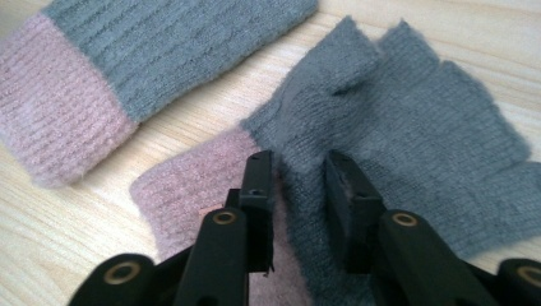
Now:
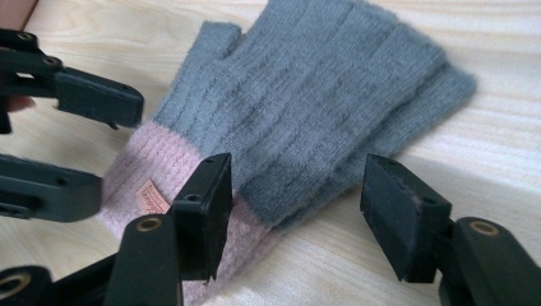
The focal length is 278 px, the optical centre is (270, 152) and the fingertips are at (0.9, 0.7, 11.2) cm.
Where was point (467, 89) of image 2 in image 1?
[309, 3]
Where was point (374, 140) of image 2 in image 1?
[230, 42]
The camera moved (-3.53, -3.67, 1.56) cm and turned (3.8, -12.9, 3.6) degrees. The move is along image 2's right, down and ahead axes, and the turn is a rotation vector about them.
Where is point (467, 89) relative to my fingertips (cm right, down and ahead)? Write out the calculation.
In image 1: (309, 3)
Lens distortion: small
With the camera's turn undone = (309, 3) rotated by (-3.8, 12.9, -3.6) degrees = (364, 15)
Disparity in x = 364 - 467 = -103 px
Pixels from centre = 364 - 270 = 94 px
Depth = (focal length · move right - pixels from centre · move ahead) / disparity = (278 · (-3.53) - 94 · 1.56) / (-103) = (-981.34 - 146.64) / (-103) = -1127.98 / (-103) = 11.0 cm
Right of the camera = (x - centre x) · depth / focal length = (467 - 270) · 11.0 / 278 = 7.8 cm
Down from the camera = (y - centre y) · depth / focal length = (89 - 152) · 11.0 / 278 = -2.5 cm
From the fingertips = (right, down, depth) - fingertips = (7.8, -2.5, 11.0) - (0.9, 0.7, 11.2) = (6.9, -3.2, -0.2) cm
Between the fingers? no
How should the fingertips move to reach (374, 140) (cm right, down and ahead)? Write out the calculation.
In image 1: (230, 42)
Lens distortion: small
With the camera's turn undone = (230, 42) rotated by (-3.8, 12.9, -3.6) degrees = (287, 64)
Disparity in x = 287 - 374 = -87 px
Pixels from centre = 287 - 270 = 17 px
Depth = (focal length · move right - pixels from centre · move ahead) / disparity = (278 · (-3.53) - 17 · 1.56) / (-87) = (-981.34 - 26.52) / (-87) = -1007.86 / (-87) = 11.6 cm
Right of the camera = (x - centre x) · depth / focal length = (374 - 270) · 11.6 / 278 = 4.3 cm
Down from the camera = (y - centre y) · depth / focal length = (140 - 152) · 11.6 / 278 = -0.5 cm
From the fingertips = (right, down, depth) - fingertips = (4.3, -0.5, 11.6) - (0.9, 0.7, 11.2) = (3.4, -1.2, 0.4) cm
Between the fingers? maybe
